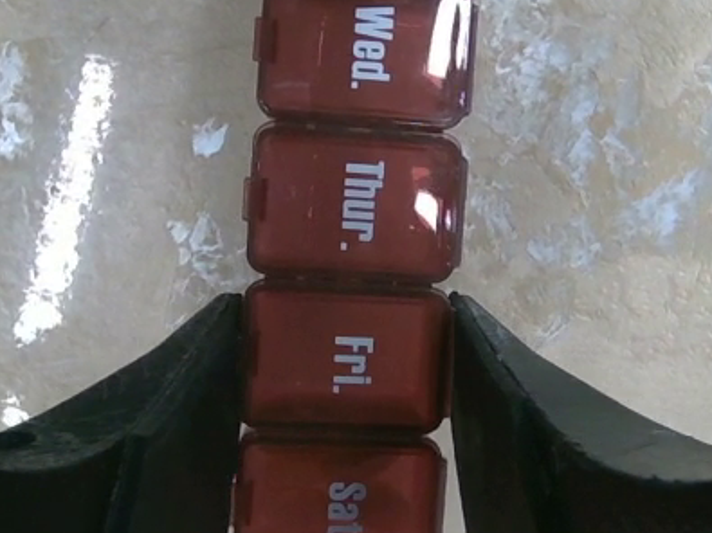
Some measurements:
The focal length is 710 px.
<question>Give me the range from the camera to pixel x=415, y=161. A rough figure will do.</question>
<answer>From where the picture was taken, pixel x=415, y=161 is about 13 centimetres away.</answer>
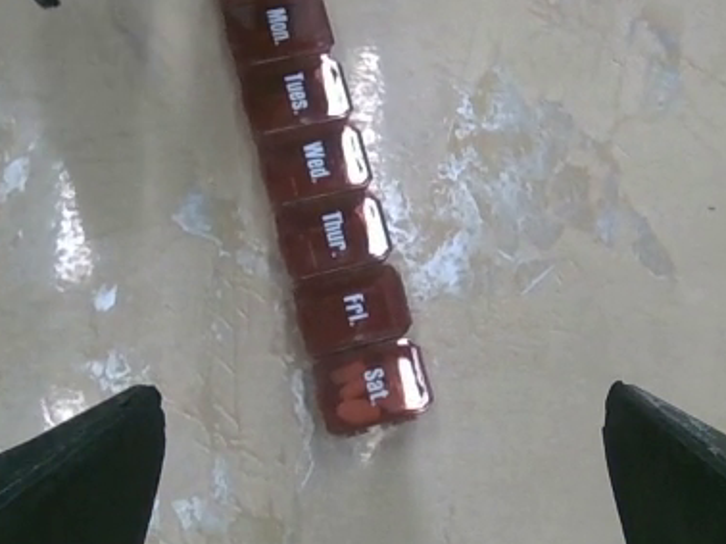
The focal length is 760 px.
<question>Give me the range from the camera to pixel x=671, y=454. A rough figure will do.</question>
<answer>From where the picture was taken, pixel x=671, y=454 is about 11 centimetres away.</answer>
